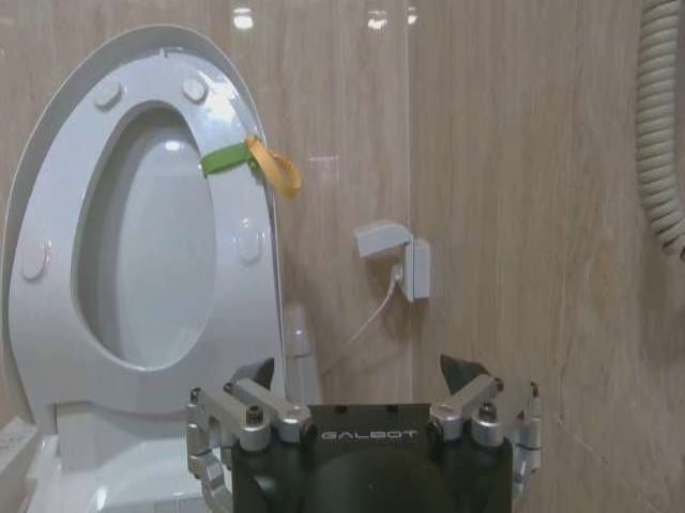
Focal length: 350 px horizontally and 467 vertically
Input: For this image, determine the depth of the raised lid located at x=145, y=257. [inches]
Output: around 21.8 inches
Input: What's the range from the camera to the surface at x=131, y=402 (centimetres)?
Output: around 47.9 centimetres
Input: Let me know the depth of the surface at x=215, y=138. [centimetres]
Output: around 52.8 centimetres
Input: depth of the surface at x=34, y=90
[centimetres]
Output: around 76.2 centimetres
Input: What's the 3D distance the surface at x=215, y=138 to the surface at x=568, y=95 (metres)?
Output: around 0.462 metres
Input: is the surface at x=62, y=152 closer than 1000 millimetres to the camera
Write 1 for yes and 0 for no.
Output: 1
